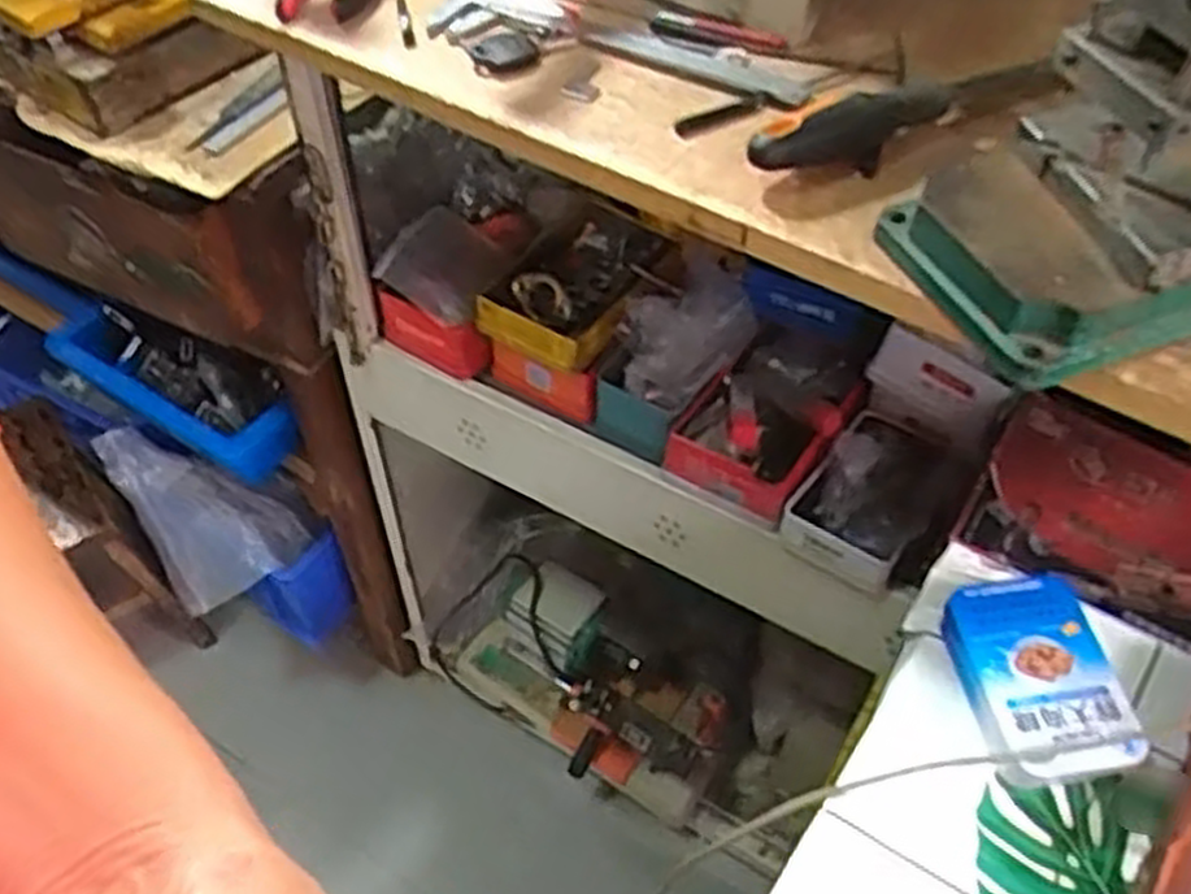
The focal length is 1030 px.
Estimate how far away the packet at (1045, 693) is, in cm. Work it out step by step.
Edge pixels: (995, 581), (1085, 779)
Actual size ≈ 10.6 cm
Apparent size = √((1085 − 995)² + (779 − 581)²) = 217 px
Depth = focal length × actual size ÷ apparent size = 1030 × 10.6 ÷ 217 = 50.3 cm
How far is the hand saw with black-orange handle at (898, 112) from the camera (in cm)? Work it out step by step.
Edge pixels: (761, 170), (1050, 60)
Actual size ≈ 14.9 cm
Apparent size = √((1050 − 761)² + (170 − 60)²) = 309 px
Depth = focal length × actual size ÷ apparent size = 1030 × 14.9 ÷ 309 = 49.7 cm
